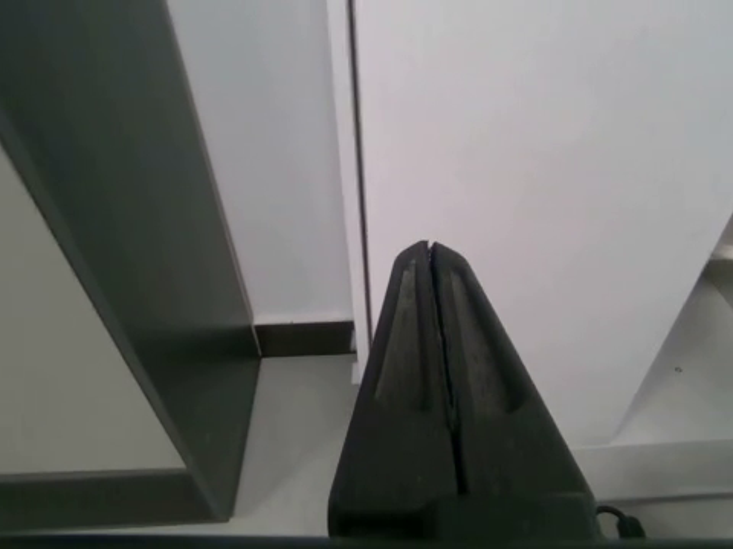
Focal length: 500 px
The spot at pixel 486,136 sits 278 millimetres from the camera.
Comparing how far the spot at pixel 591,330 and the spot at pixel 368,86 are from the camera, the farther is the spot at pixel 591,330.
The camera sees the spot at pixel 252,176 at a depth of 598 millimetres.
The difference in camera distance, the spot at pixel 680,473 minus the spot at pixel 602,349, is 197 millimetres.
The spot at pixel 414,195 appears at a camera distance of 303 millimetres.
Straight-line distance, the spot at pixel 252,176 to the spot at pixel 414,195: 342 millimetres.
